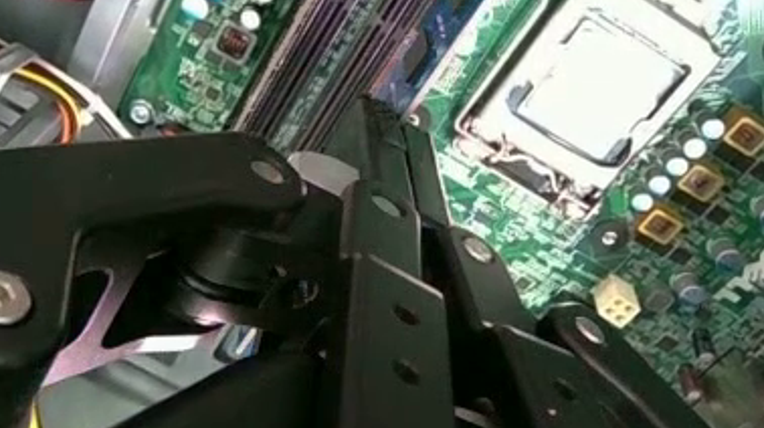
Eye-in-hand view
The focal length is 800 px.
Does hugging the left side of the frame give less or more clearance from the processor socket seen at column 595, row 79 than hugging the right side?
more

Which side of the image centre is crowded by the green printed circuit motherboard seen at column 676, row 45, left or right?
right

